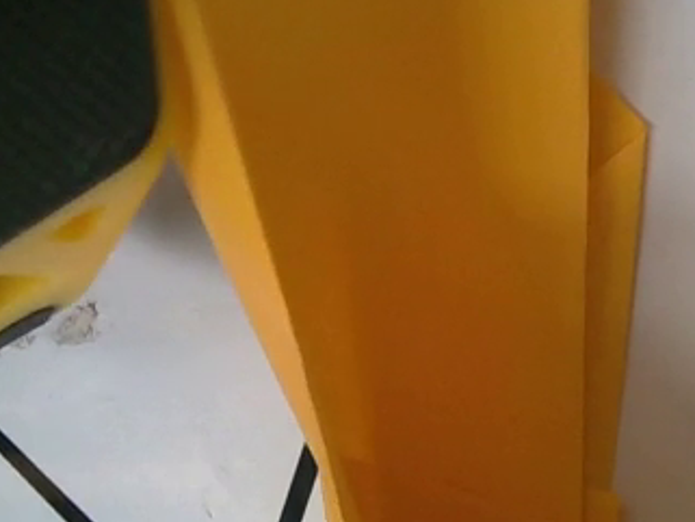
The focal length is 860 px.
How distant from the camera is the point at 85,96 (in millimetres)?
64

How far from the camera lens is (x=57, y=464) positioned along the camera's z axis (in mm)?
154

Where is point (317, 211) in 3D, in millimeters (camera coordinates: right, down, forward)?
(-3, -5, 96)

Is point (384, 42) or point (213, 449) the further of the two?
point (213, 449)

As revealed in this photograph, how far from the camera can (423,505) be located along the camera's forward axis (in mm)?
89

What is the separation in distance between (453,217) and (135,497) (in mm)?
77

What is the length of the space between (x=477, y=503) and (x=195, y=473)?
55 millimetres

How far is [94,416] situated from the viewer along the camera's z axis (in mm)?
149

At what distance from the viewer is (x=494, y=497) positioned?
0.086 metres

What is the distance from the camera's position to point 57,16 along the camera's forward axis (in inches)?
2.54

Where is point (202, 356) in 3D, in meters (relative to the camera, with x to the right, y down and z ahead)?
(-0.022, 0.015, 0.131)

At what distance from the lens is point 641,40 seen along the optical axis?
0.298 ft

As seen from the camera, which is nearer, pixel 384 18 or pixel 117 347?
pixel 384 18

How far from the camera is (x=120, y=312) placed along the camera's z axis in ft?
0.488

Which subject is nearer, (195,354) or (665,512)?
(665,512)

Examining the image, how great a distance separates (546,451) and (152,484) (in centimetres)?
7.3

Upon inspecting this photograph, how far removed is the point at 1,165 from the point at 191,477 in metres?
0.077

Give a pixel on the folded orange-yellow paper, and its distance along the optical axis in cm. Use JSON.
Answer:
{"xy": [418, 191], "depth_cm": 9.5}
